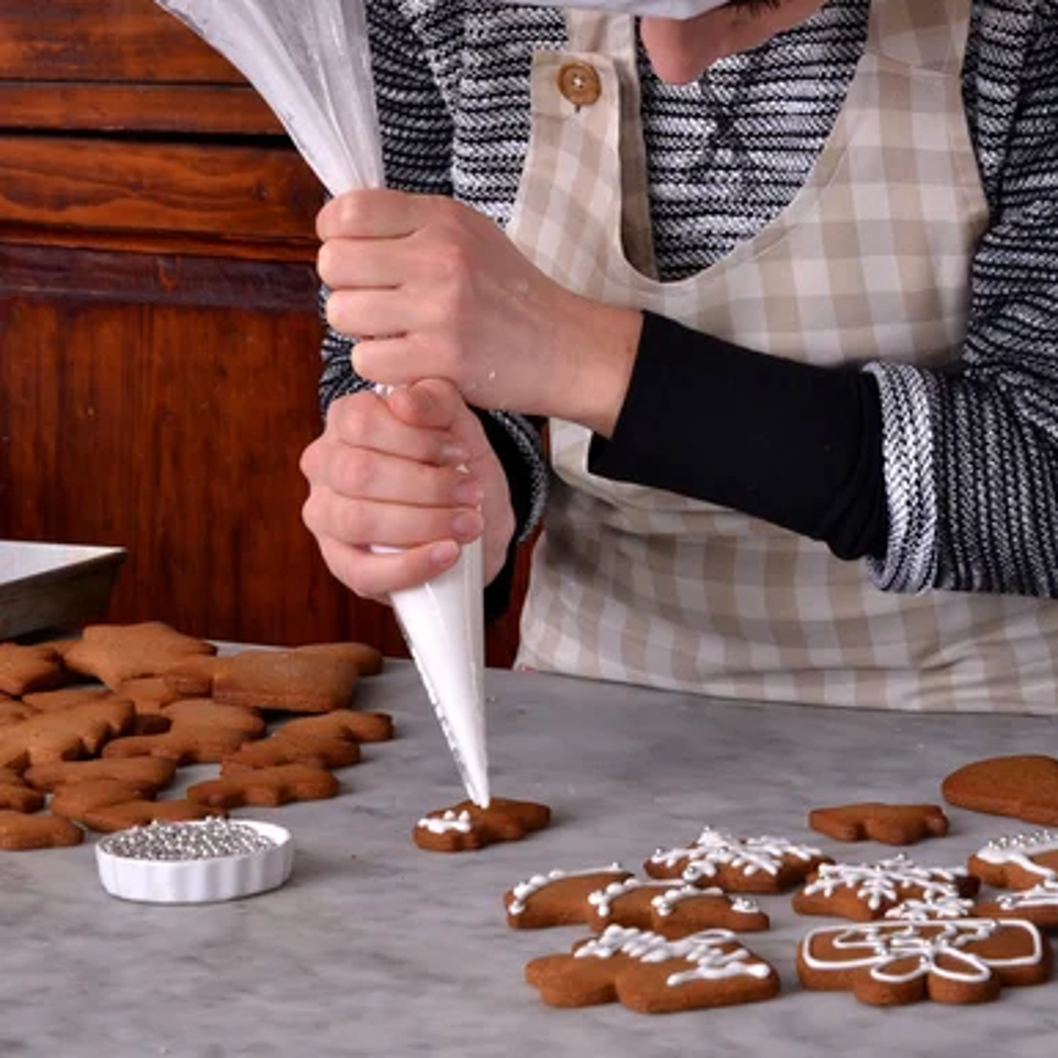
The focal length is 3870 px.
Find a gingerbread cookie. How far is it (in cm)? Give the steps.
Position in the image: (655, 971)
Edges: (526, 971), (776, 974)
Size in the image = √((776 − 526)² + (974 − 971)²) = 250 px
Physical size ≈ 9.6 cm
Depth = focal length × physical size ÷ size in the image = 3870 × 9.6 ÷ 250 = 148.6 cm
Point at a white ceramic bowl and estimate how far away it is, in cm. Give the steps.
Position in the image: (199, 872)
Edges: (103, 880), (292, 861)
Size in the image = √((292 − 103)² + (880 − 861)²) = 190 px
Physical size ≈ 7.8 cm
Depth = focal length × physical size ÷ size in the image = 3870 × 7.8 ÷ 190 = 158.9 cm
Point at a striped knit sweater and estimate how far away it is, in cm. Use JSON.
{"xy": [1048, 166], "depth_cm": 186.5}
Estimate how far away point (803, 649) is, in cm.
196.2
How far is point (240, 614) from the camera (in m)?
2.94
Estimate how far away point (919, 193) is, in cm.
190.6
